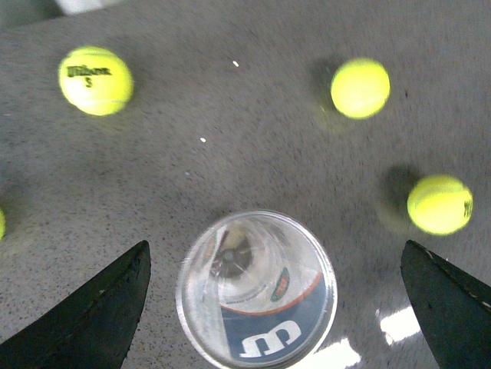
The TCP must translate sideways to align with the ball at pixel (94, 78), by 6.1in to the left.
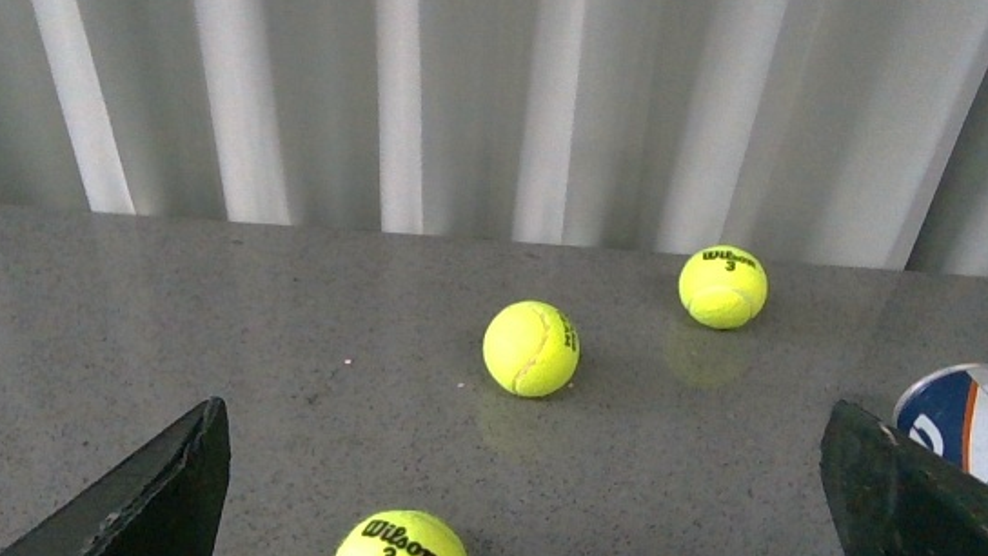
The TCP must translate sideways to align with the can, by 9.9in to the right.
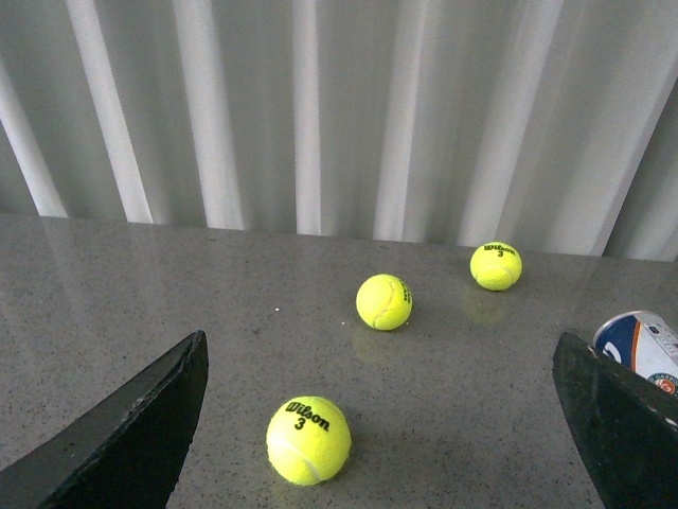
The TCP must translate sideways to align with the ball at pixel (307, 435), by 1.3in to the left.
